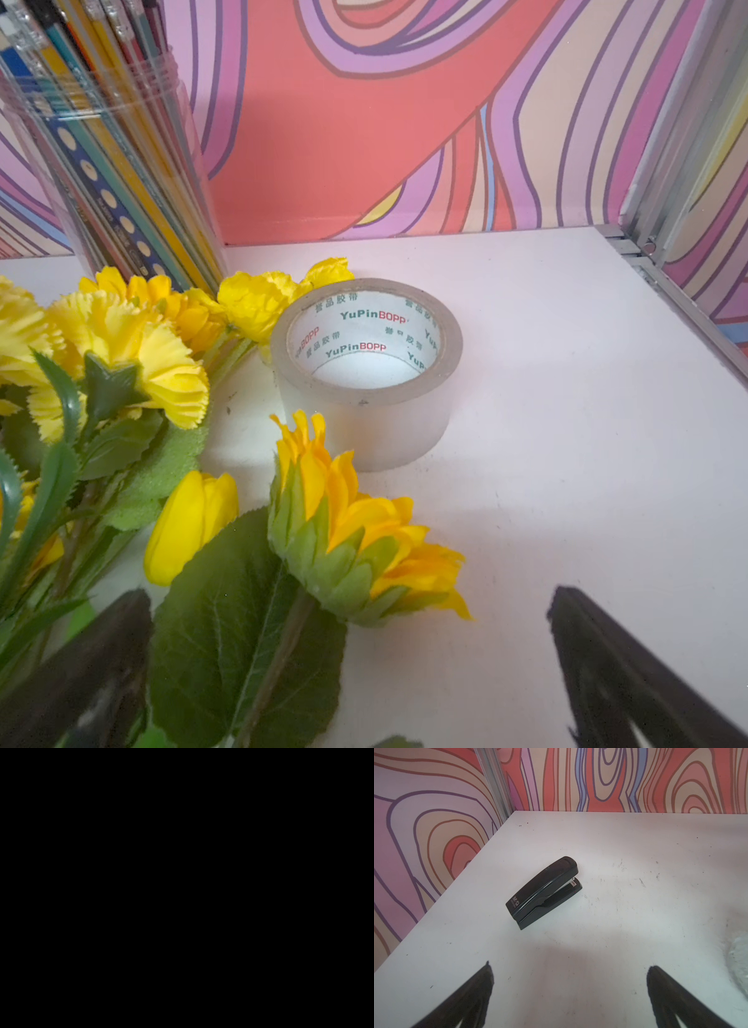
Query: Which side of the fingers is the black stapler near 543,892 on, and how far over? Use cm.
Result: 3.0 to the left
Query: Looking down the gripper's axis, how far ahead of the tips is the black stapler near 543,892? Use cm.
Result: 10.2
